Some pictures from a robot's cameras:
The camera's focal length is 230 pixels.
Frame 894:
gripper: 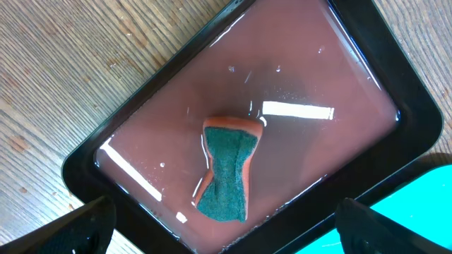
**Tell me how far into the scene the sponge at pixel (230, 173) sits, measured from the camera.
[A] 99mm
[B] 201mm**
[B] 201mm

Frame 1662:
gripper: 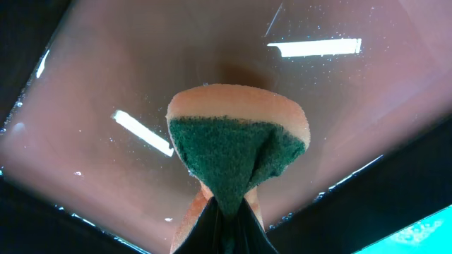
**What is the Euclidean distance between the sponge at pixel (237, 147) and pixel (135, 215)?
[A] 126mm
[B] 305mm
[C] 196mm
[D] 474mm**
[A] 126mm

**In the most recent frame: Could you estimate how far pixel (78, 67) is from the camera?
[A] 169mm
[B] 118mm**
[B] 118mm

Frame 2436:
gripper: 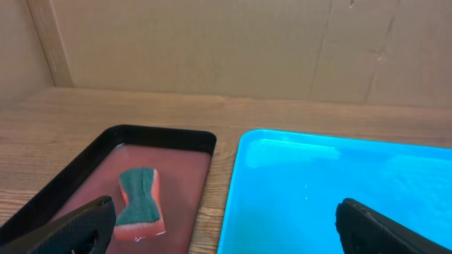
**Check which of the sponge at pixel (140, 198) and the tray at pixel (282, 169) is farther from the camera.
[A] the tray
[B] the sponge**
[A] the tray

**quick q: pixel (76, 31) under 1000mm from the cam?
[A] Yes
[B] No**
[A] Yes

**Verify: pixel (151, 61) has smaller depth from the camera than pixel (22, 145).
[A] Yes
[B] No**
[B] No

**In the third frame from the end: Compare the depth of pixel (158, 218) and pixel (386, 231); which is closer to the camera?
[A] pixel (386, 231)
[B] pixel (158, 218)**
[A] pixel (386, 231)

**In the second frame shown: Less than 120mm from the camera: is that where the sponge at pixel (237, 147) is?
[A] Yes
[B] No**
[A] Yes

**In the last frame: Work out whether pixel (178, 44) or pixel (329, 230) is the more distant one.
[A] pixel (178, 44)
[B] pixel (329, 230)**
[A] pixel (178, 44)

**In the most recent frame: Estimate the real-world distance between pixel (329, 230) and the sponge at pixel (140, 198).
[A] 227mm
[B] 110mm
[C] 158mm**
[A] 227mm

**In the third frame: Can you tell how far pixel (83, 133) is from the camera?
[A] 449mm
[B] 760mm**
[A] 449mm

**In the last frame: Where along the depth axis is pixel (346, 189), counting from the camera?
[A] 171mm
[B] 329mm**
[B] 329mm

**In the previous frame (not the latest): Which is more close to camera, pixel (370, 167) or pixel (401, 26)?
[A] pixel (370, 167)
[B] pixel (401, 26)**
[B] pixel (401, 26)

